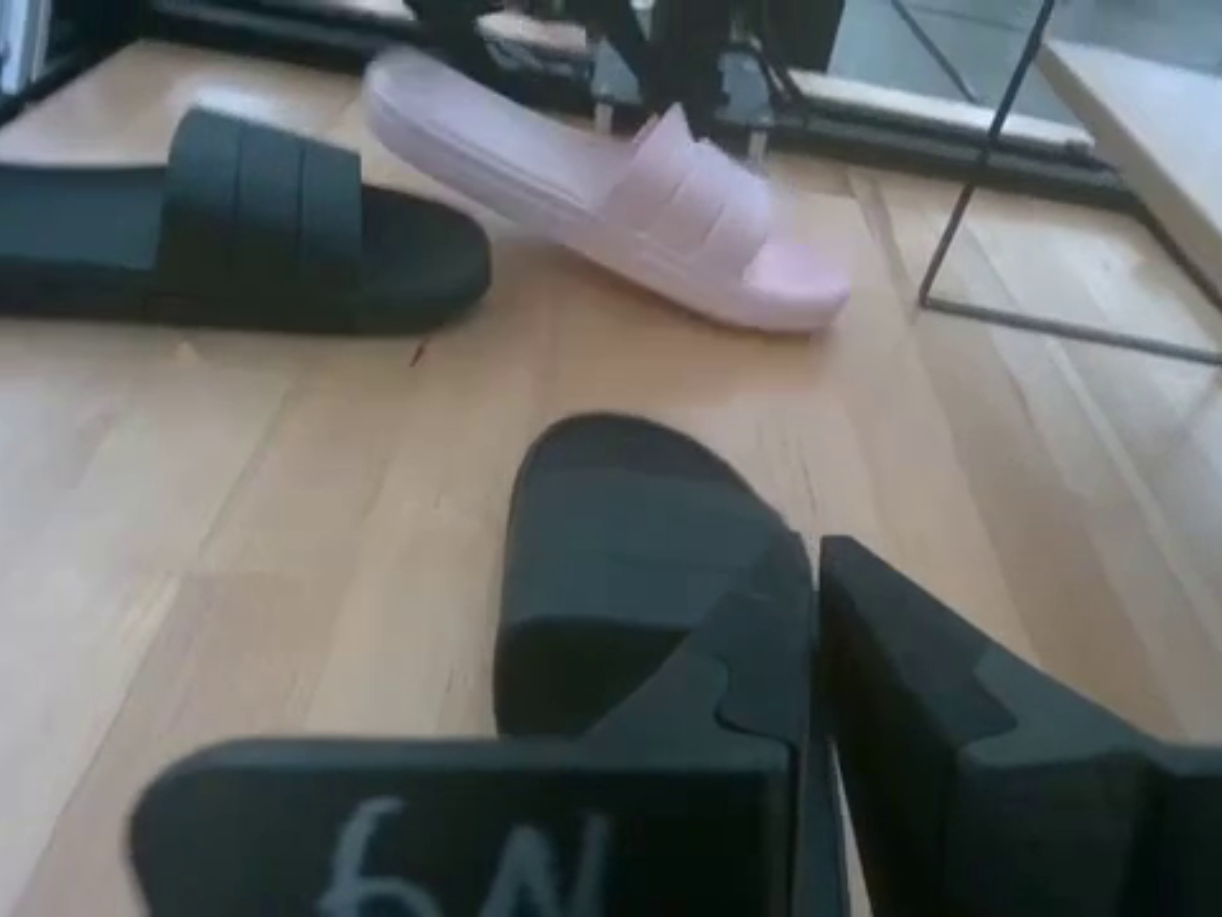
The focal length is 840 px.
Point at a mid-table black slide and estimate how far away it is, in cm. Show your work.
Position in the image: (238, 238)
Edges: (195, 324), (207, 110)
Apparent span = √((207 - 195)² + (324 - 110)²) = 214 px
Actual span ≈ 8.6 cm
Depth = focal length · actual span / apparent span = 840 · 8.6 / 214 = 33.8 cm
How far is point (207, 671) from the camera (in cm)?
22.9
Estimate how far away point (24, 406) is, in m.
0.284
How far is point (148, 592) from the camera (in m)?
0.243
